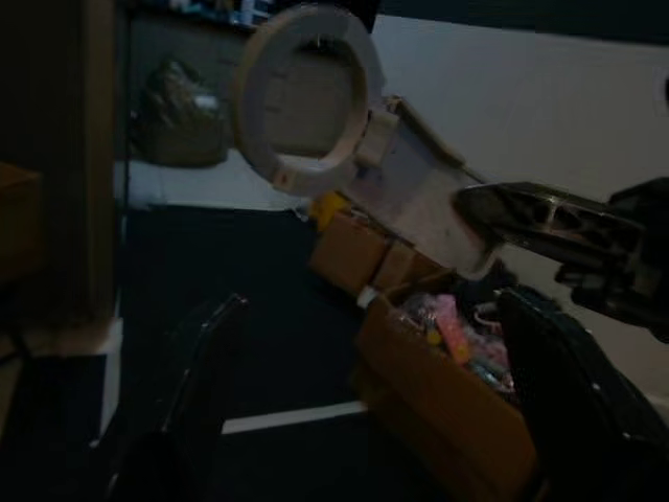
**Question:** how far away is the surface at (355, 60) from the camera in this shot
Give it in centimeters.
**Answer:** 14.9 cm

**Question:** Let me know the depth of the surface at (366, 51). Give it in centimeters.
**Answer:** 14.8 cm

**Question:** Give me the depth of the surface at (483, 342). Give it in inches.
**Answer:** 40.4 in

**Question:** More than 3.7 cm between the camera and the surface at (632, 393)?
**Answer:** yep

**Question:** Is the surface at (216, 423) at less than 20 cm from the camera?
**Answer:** yep

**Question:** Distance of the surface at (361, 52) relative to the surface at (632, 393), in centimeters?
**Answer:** 12.6 cm

